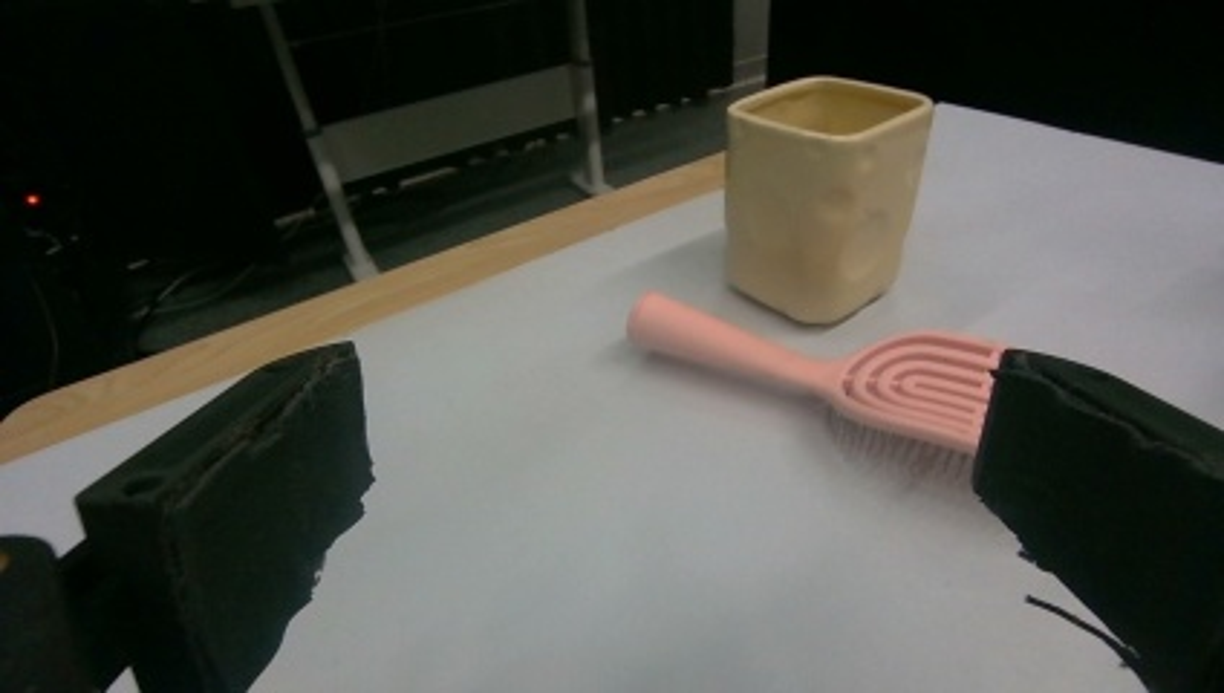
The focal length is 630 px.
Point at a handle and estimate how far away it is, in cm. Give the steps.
Pixel: (674, 330)
Endpoints: (631, 312), (826, 390)
Apparent size = sqrt((826 - 631)^2 + (390 - 312)^2) = 210 px
Actual size ≈ 10.3 cm
Depth = focal length * actual size / apparent size = 630 * 10.3 / 210 = 30.9 cm
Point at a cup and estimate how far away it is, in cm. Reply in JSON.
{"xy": [801, 243], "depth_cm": 32.2}
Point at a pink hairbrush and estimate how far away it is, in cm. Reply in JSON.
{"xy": [907, 385], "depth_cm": 26.7}
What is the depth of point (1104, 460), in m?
0.07
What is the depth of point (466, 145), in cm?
172.8
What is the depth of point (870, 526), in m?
0.25
